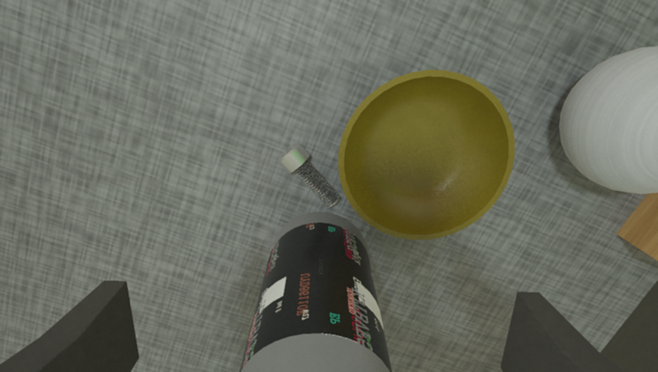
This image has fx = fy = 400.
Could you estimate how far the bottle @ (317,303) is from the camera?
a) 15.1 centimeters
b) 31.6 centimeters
a) 15.1 centimeters
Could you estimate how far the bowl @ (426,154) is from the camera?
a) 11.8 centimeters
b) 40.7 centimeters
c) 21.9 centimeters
c) 21.9 centimeters
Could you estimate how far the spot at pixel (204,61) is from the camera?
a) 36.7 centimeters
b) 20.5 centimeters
b) 20.5 centimeters
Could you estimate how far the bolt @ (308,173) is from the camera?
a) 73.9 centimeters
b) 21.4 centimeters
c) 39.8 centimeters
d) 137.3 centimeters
b) 21.4 centimeters
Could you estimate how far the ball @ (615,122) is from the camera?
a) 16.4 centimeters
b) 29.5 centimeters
a) 16.4 centimeters
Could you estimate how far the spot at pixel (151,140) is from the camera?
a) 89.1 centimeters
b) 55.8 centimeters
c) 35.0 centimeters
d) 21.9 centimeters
d) 21.9 centimeters
